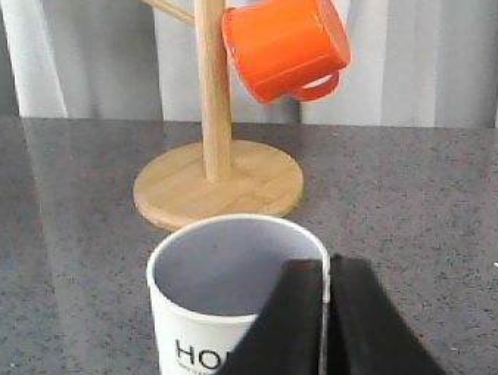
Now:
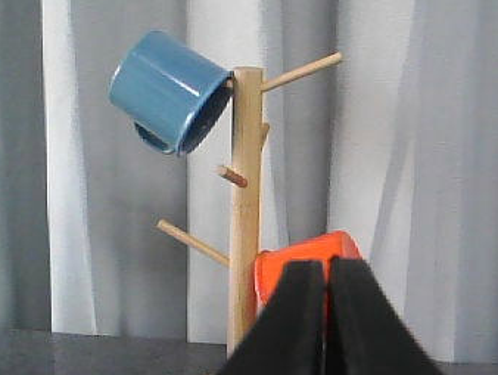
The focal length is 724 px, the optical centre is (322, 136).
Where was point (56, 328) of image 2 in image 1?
[24, 113]
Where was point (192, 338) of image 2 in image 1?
[167, 117]
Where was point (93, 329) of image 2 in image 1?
[63, 113]
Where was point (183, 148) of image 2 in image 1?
out of view
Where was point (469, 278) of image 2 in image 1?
[450, 42]
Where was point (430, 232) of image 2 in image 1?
out of view
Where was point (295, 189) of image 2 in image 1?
out of view
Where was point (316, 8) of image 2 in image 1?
out of view
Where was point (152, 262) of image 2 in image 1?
[118, 43]
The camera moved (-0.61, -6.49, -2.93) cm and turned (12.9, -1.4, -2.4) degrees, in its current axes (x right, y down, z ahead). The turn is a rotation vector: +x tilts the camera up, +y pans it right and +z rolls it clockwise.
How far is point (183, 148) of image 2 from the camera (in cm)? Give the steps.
Same point in image 1: out of view, so can't triangulate
Depth ≈ 54.2 cm
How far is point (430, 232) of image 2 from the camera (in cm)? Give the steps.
Same point in image 1: out of view, so can't triangulate
Depth ≈ 66.2 cm
